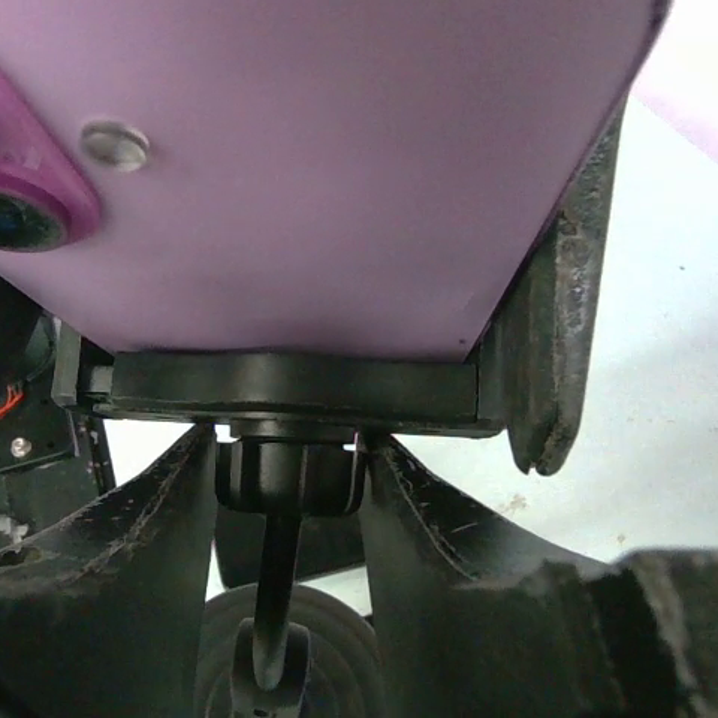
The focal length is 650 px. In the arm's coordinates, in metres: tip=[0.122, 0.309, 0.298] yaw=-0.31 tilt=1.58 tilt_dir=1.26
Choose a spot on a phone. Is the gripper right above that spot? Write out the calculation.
Phone: at (247, 175)
Going straight down, the gripper lands at: (287, 713)
Offset right in the image ≈ -0.003 m
Offset up in the image ≈ -0.028 m, ignoring height (the point only appears above the landing spot because of the viewpoint)
Image right, in the arm's axes = (cos(yaw), sin(yaw)) = (cos(-0.31), sin(-0.31)) = (0.952, -0.305)
Image up, in the arm's axes = (-sin(yaw), cos(yaw)) = (0.305, 0.952)
Move = offset right × image right + offset up × image up = -0.003 × (0.952, -0.305) + (-0.028) × (0.305, 0.952) = (-0.011, -0.026) m
New position = tip + move = (0.122, 0.309) + (-0.011, -0.026) = (0.111, 0.283) m
Length of the move = √((-0.011)² + (-0.026)²) = 0.028 m
Lined up (within 0.02 m)? 0.028 ≥ 0.02, so no
